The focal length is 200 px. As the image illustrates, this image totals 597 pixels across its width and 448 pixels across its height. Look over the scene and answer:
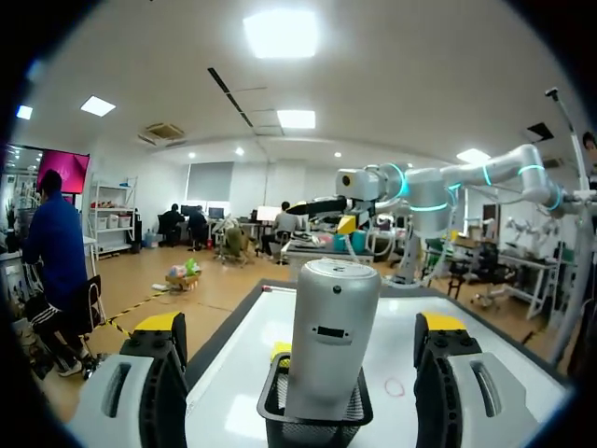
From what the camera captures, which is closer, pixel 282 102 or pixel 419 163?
pixel 282 102

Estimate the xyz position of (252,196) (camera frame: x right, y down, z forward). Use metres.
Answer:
(-1.310, -0.886, 4.910)

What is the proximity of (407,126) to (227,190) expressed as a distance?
4.425 metres

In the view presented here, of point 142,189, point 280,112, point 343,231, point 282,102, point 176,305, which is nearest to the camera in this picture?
point 343,231

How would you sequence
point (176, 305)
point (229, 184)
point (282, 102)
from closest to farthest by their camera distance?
point (176, 305)
point (282, 102)
point (229, 184)

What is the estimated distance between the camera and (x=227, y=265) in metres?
3.510

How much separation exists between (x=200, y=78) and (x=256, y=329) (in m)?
2.672

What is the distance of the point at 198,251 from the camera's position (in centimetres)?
427.1

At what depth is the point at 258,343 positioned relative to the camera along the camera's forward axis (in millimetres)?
301

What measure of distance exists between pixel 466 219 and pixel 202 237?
22.127 feet

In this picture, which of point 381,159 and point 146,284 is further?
point 381,159

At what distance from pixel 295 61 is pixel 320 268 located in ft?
7.506

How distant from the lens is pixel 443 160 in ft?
11.648

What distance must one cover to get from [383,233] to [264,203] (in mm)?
3008

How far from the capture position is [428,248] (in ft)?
7.114

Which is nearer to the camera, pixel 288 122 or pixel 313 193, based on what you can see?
pixel 288 122

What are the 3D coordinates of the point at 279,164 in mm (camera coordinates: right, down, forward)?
(-614, -1699, 4850)

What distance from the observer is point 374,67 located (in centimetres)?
146.3

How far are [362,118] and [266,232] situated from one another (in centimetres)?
328.1

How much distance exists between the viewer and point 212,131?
3.301 m

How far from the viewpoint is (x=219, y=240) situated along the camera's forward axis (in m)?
4.472

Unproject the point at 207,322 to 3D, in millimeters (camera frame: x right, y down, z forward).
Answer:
(-885, 846, 1532)

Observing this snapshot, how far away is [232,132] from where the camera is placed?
3450 millimetres
